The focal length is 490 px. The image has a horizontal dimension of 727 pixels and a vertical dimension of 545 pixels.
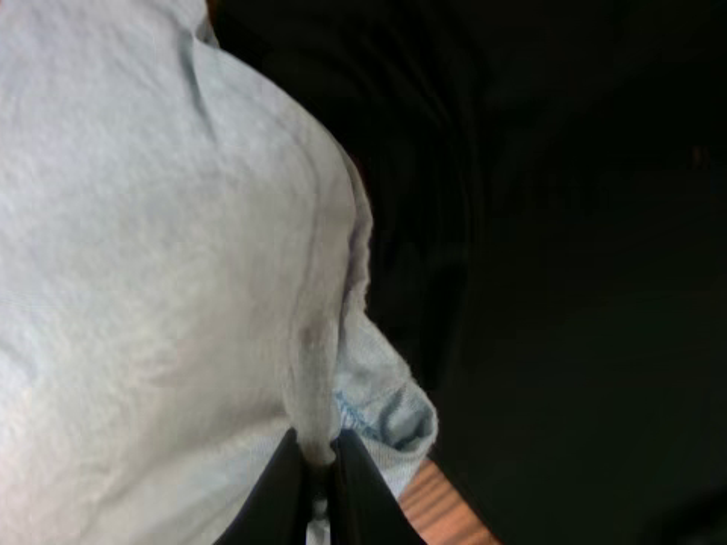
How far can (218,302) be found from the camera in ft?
1.026

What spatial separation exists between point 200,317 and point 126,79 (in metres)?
0.166

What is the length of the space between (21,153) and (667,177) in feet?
1.355

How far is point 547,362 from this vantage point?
311 mm

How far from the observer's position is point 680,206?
30.0 cm

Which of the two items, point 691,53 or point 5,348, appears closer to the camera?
point 691,53

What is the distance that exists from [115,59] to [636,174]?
1.095 feet

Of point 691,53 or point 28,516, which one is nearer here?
point 691,53

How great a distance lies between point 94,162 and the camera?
1.039ft

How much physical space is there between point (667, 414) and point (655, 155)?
0.154 metres

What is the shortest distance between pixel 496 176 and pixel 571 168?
0.144 feet

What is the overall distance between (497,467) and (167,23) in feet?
1.165

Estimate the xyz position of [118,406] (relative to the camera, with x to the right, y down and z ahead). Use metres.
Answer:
(-0.171, 0.094, 0.327)

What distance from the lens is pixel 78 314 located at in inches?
12.80

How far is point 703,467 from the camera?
312mm

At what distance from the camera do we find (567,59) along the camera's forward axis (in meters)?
0.293

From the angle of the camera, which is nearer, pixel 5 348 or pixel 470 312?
pixel 470 312

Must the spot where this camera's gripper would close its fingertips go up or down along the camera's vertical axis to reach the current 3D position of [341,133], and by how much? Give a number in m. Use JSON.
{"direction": "up", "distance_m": 0.118}

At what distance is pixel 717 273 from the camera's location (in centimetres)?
30.3

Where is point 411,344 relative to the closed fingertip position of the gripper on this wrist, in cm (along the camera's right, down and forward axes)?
(3.8, 1.0, 21.4)

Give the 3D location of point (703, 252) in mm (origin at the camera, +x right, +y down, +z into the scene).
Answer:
(196, -12, 302)

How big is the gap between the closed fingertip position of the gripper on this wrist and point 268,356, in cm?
21.5

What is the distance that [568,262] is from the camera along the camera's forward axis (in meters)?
0.305

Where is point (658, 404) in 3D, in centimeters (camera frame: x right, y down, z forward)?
(17.6, 8.0, 31.1)

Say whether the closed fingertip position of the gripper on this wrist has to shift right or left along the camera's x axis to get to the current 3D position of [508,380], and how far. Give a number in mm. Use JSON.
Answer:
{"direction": "right", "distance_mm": 97}
